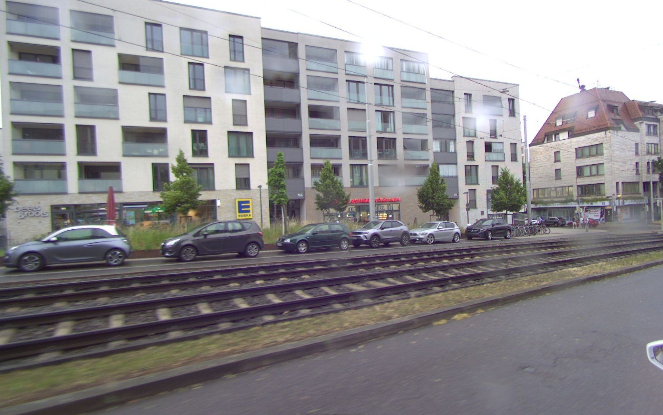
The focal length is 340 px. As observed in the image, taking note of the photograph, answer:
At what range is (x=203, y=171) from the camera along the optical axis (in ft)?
101

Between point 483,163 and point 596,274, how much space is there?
38.0 meters

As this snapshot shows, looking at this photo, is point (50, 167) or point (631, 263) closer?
point (631, 263)

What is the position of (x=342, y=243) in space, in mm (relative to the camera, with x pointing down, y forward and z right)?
(1690, 18020, 452)

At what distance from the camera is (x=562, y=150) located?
61645 millimetres

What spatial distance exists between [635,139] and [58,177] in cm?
8019

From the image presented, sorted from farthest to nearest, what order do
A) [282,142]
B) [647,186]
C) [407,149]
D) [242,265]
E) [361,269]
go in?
[647,186]
[407,149]
[282,142]
[242,265]
[361,269]

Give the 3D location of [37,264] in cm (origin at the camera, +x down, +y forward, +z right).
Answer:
(173, 1131, -987)

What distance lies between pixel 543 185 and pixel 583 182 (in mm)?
6285

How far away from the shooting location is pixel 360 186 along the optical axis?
36431 mm

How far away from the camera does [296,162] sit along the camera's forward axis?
117 ft

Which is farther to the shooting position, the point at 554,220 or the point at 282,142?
the point at 554,220

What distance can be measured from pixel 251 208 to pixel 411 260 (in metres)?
22.6

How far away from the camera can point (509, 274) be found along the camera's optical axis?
8.35 meters

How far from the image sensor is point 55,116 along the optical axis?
1029 inches

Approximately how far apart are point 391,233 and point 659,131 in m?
68.0

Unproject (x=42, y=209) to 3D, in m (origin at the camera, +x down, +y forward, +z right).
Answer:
(-0.06, 25.78, -22.08)

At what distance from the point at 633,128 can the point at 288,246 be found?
6860 cm

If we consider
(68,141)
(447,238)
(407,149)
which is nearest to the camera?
(447,238)

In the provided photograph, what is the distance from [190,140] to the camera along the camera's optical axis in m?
29.9

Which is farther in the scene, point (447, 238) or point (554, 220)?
point (554, 220)

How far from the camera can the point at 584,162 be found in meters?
58.7

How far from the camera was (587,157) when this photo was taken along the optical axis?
57.9 meters
